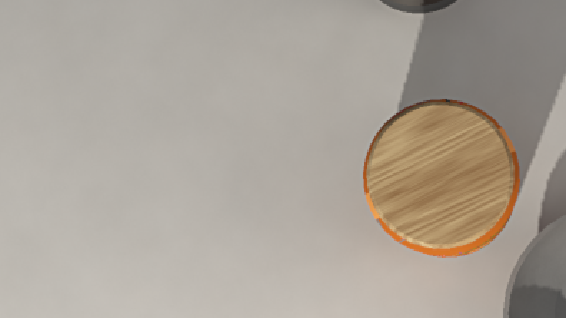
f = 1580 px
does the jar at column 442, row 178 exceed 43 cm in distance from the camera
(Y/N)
Y

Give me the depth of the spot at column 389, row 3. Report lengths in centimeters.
93.6 cm

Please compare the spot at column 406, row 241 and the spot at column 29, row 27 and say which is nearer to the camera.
the spot at column 406, row 241

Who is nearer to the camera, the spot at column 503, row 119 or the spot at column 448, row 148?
the spot at column 448, row 148

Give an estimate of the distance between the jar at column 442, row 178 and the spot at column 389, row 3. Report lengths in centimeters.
16.3 cm

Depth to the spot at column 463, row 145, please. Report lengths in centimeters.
81.0 cm

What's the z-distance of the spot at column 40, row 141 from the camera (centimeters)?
97.6 cm

